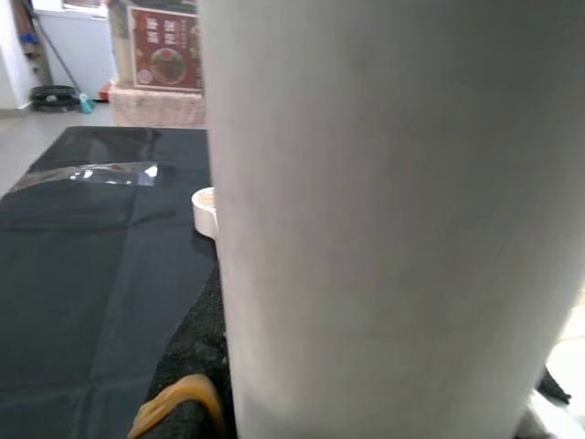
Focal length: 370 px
1. the depth at the leg @ (385, 228), in centimetres?
4.6 cm
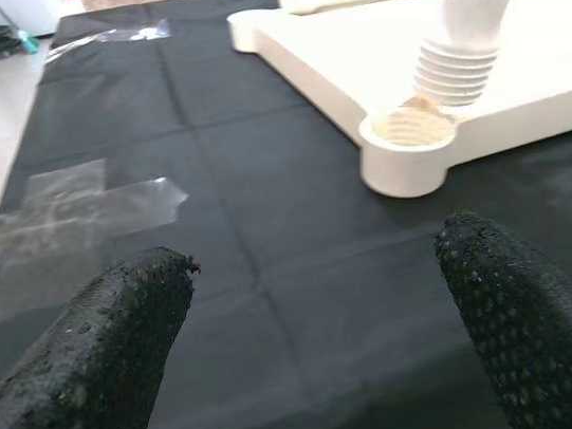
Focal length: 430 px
2. the depth at the corner socket @ (407, 145), in centimetres?
26.2 cm
